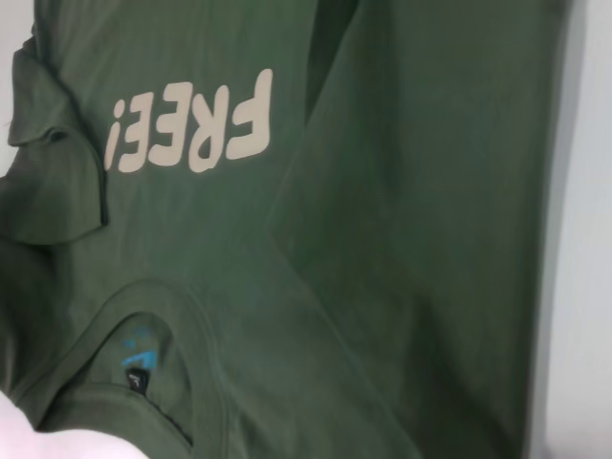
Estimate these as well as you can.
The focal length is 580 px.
Prompt: Determine whether the shirt located at (x=382, y=239) is positioned at a distance of less than 0.5 metres from the camera.
Response: yes

Prompt: How far is the surface at (x=513, y=424) from where the picture was taken in metres?
Response: 0.199 metres

Prompt: Now find how far the shirt located at (x=382, y=239) is from the surface at (x=175, y=338). (in metres)
Response: 0.151 metres

Prompt: What is the Euclidean distance between the surface at (x=238, y=308) and the surface at (x=109, y=388) in metres?
Response: 0.125 metres

Prompt: If I'm looking through this camera, how far away is the surface at (x=109, y=388) in metres?
Response: 0.362 metres

Prompt: how far away is the surface at (x=451, y=366) from the camera in this shot
(in metres)
Response: 0.213 metres

